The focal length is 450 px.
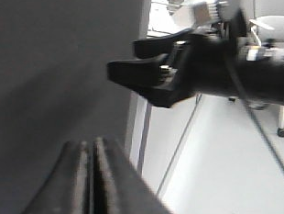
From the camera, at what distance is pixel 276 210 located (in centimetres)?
222.9

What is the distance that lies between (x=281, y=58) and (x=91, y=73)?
0.977ft

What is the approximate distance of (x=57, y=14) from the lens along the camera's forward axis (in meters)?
0.527

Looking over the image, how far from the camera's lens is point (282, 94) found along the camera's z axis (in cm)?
45.5

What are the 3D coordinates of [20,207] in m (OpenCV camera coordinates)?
(-0.150, 0.123, 0.563)

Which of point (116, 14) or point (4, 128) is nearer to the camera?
point (4, 128)

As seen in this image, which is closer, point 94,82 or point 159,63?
point 159,63

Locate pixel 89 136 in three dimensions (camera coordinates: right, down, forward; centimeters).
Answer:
(-8.2, 4.6, 70.7)

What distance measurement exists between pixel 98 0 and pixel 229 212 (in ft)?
5.563

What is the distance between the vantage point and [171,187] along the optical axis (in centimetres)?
222.3

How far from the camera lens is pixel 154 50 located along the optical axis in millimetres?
561

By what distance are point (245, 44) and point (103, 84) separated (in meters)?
0.293

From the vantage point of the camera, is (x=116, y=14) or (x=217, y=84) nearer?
(x=217, y=84)

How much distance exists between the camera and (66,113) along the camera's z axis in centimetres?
62.1

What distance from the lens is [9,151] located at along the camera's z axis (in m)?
0.517

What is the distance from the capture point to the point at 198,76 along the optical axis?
0.484 metres

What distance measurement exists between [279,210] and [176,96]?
191.6 centimetres
